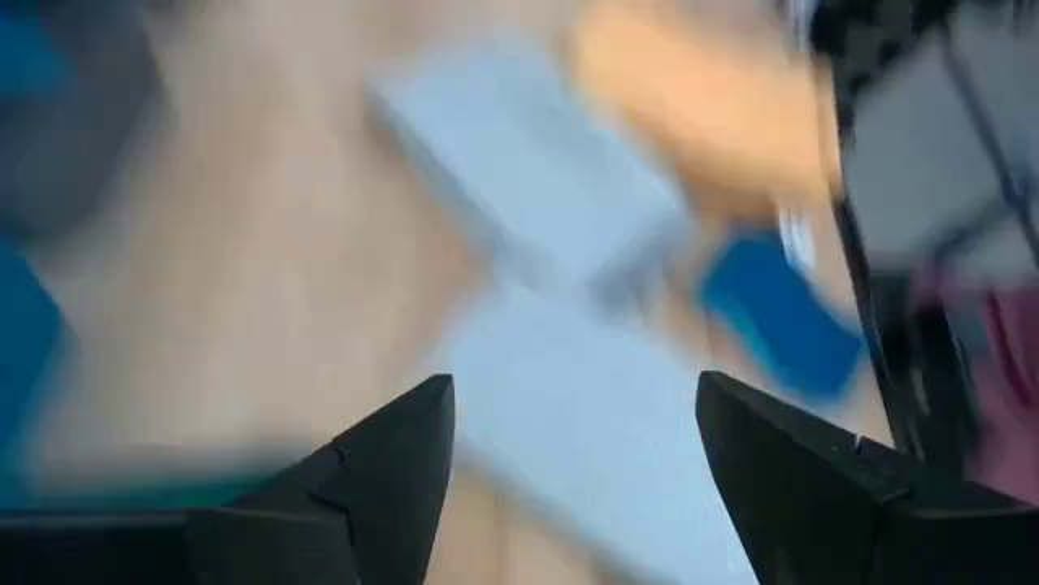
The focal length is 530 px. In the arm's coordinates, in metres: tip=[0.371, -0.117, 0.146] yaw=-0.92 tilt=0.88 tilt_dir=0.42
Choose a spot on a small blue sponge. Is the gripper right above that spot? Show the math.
Small blue sponge: pixel (755, 291)
Where the gripper would land: (458, 493)
Offset right in the picture ≈ 0.176 m
Offset up in the picture ≈ 0.124 m
Picture right, in the arm's axes = (cos(yaw), sin(yaw)) = (cos(-0.92), sin(-0.92)) = (0.606, -0.796)
Picture up, in the arm's axes = (-sin(yaw), cos(yaw)) = (0.796, 0.606)
Move = offset right · picture right + offset up · picture up = 0.176 · (0.606, -0.796) + 0.124 · (0.796, 0.606) = (0.205, -0.065) m
Target = tip + move = (0.371, -0.117) + (0.205, -0.065) = (0.576, -0.182) m
Length of the move = √(0.205² + (-0.065)²) = 0.215 m
Lined up (within 0.02 m)? 0.215 ≥ 0.02, so no
